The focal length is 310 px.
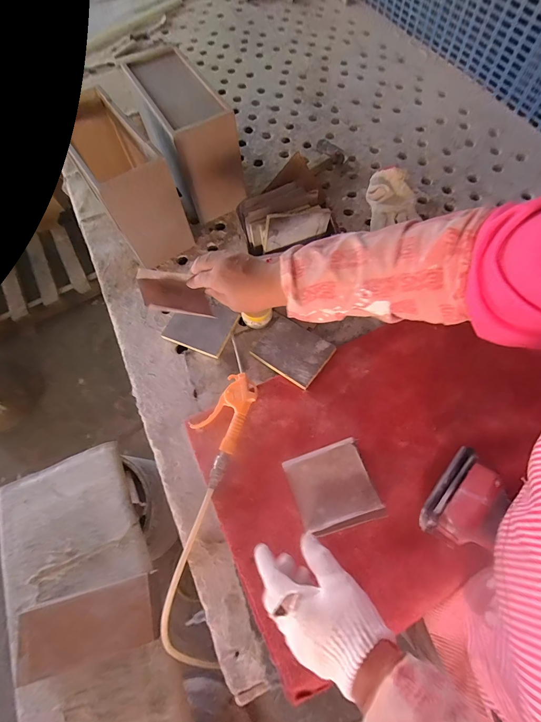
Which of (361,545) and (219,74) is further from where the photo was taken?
(219,74)

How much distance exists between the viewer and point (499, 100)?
0.816 metres

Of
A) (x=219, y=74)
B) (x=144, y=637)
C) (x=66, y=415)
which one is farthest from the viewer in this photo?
(x=66, y=415)

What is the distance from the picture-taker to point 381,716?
0.841ft

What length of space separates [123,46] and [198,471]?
1.332m

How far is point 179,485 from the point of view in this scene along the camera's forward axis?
50.1 cm

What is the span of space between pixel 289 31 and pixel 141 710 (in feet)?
6.047

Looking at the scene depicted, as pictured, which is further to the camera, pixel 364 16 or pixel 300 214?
pixel 364 16

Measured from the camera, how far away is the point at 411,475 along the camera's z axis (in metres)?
0.490

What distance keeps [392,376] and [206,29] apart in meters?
1.310

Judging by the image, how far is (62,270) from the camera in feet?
4.990

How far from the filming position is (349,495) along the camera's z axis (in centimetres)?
47.7

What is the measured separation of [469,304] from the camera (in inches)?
12.00

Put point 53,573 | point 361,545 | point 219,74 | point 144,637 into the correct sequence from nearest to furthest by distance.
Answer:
point 361,545 < point 144,637 < point 53,573 < point 219,74

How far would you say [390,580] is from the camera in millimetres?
436

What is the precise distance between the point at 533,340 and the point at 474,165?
66.8cm

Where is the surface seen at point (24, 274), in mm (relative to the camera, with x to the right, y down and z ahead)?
(-1129, -395, 1439)

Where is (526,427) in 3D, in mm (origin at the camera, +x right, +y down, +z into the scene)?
(420, 109, 514)

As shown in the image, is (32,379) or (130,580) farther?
(32,379)

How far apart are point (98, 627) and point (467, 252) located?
90.7 cm

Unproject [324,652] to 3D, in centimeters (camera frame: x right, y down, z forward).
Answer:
(5.1, 27.6, 29.8)

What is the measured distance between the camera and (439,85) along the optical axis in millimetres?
866

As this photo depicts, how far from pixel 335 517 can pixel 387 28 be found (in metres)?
1.430
